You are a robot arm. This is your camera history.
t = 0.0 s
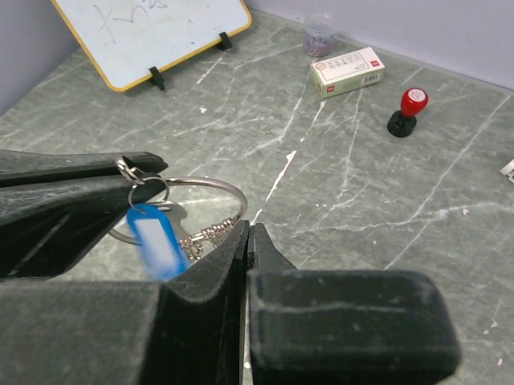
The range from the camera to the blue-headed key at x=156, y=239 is 14 centimetres.
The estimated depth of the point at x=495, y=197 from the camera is 45 centimetres.
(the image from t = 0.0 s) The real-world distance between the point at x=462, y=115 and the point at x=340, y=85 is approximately 21 centimetres.
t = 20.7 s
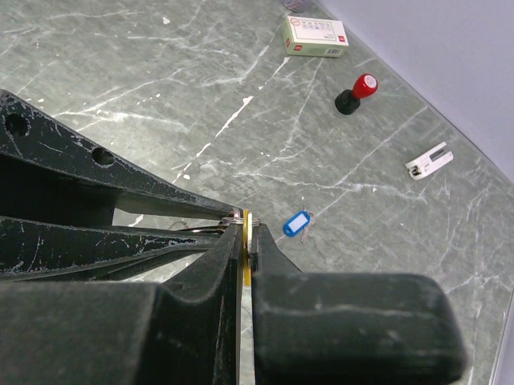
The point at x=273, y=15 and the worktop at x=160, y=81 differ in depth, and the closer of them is the worktop at x=160, y=81.
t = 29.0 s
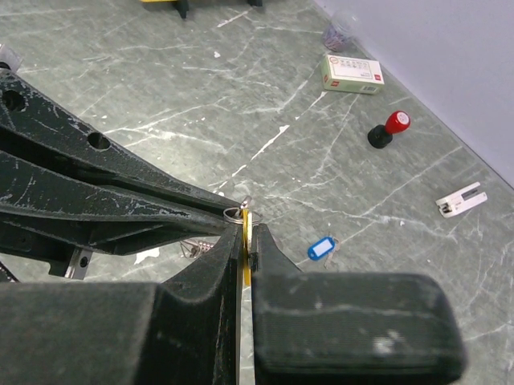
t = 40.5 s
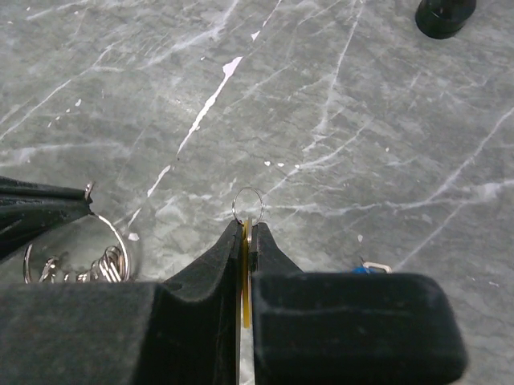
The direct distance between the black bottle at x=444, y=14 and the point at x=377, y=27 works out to 5 centimetres.
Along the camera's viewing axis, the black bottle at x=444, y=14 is 25 centimetres out.
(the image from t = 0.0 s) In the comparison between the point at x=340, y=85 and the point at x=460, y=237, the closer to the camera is the point at x=460, y=237.
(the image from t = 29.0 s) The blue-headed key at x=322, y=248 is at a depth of 48 centimetres.
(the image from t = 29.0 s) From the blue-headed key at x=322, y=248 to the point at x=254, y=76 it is 32 centimetres.
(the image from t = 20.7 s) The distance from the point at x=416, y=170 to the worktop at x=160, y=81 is 46 centimetres.
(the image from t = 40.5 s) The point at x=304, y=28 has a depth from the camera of 28 centimetres.
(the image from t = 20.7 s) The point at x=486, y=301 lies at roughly 56 centimetres from the camera.
